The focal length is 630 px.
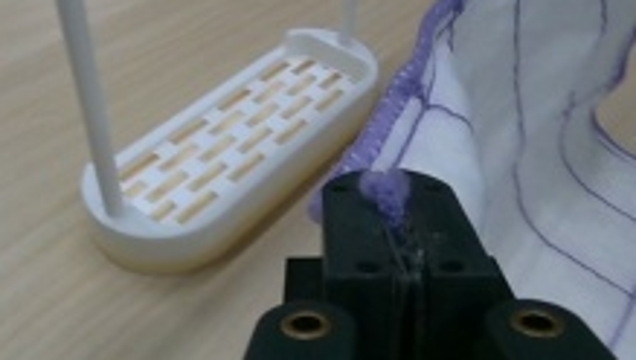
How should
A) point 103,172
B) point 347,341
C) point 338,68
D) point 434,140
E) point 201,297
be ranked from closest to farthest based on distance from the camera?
point 347,341 → point 434,140 → point 103,172 → point 201,297 → point 338,68

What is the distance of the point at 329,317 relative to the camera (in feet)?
0.238

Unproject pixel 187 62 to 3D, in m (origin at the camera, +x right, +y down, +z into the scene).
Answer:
(-0.073, -0.066, 0.356)

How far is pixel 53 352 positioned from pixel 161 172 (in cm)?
8.7

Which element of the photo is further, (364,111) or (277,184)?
(364,111)

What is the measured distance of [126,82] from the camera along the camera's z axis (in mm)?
339

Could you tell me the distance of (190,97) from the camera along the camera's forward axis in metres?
0.335

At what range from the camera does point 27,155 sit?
29.8 cm

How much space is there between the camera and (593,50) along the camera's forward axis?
24.7cm

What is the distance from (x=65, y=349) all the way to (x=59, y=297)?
0.024m

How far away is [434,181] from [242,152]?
19.0 cm

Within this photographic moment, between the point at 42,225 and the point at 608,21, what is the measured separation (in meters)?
0.245

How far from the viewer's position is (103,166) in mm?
223

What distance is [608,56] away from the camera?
256 mm

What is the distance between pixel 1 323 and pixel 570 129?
0.248 meters

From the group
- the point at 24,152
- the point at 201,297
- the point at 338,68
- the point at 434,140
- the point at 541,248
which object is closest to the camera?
the point at 434,140

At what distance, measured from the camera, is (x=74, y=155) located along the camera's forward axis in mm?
300

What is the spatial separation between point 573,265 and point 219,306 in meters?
0.151

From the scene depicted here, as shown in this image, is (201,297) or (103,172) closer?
(103,172)

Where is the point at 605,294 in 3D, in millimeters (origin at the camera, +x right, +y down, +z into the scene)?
(120, 48, 260)

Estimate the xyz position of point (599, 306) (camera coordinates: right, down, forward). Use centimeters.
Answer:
(11.5, 5.2, 25.5)

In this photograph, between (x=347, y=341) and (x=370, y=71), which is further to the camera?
(x=370, y=71)

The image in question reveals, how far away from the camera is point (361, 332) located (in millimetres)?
81
